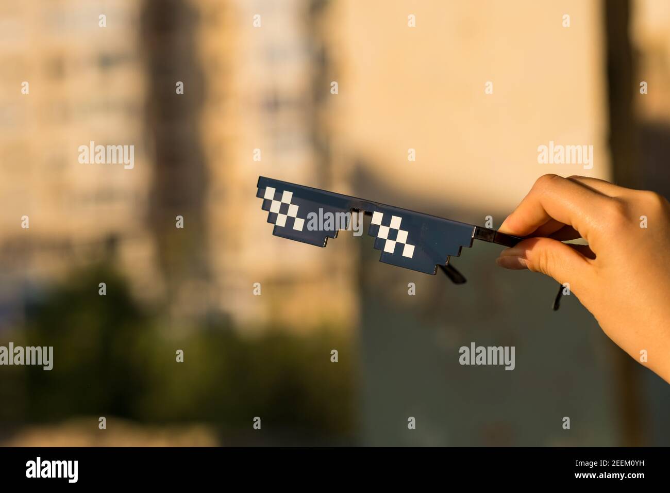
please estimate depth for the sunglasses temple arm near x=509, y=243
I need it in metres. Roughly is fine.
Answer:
0.45
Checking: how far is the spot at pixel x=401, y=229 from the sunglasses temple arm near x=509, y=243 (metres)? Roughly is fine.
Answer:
0.06
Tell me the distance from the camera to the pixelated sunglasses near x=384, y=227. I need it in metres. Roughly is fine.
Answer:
0.45
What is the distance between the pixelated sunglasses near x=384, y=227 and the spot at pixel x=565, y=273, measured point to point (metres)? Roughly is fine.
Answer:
0.10
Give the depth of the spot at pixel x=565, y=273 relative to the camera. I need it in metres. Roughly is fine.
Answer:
0.43
